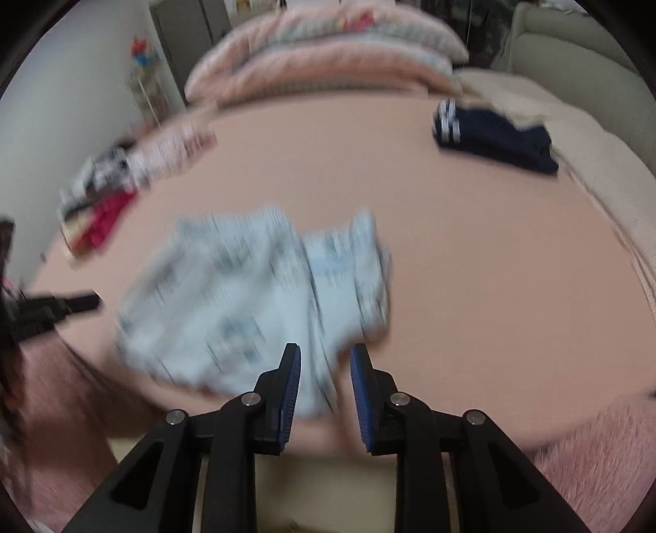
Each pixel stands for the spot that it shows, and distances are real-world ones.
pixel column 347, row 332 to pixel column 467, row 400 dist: 99 millimeters
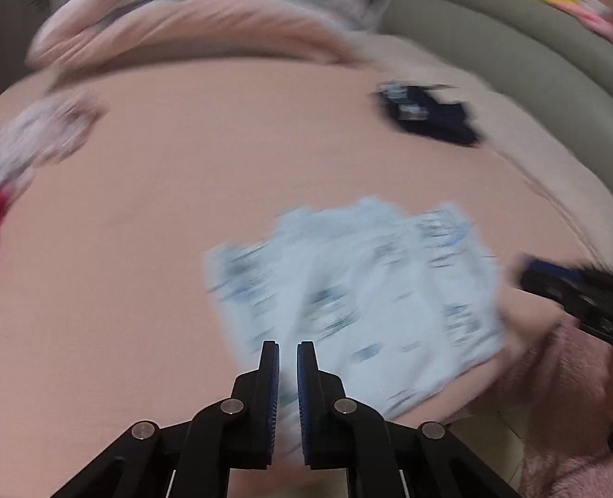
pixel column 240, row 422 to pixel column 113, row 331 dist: 163 millimeters
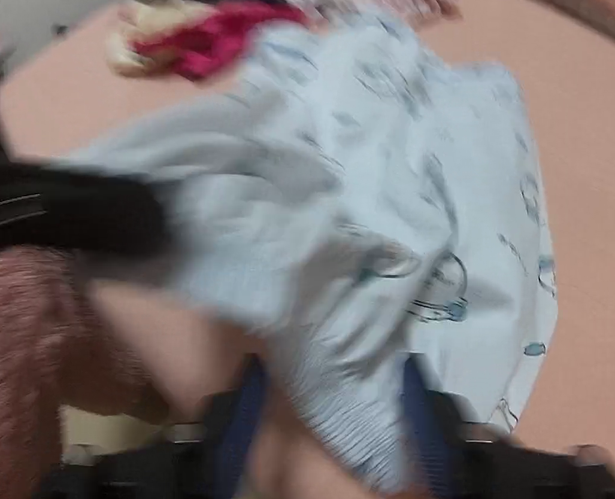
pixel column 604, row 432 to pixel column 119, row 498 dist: 253 millimeters
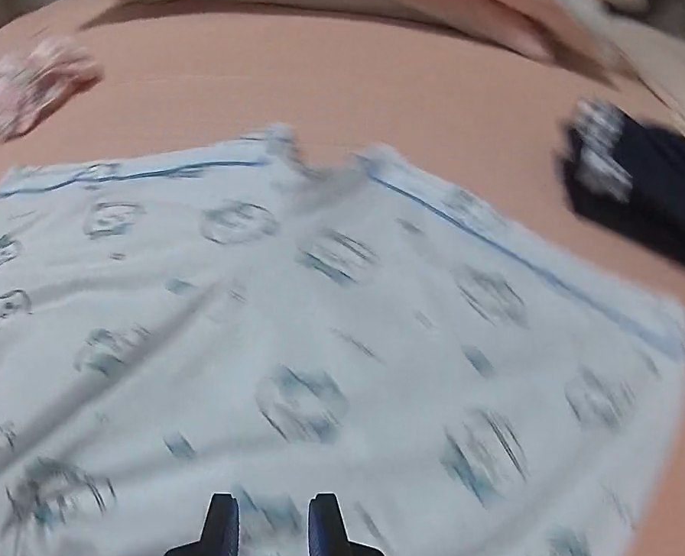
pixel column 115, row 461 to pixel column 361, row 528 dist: 109 millimeters
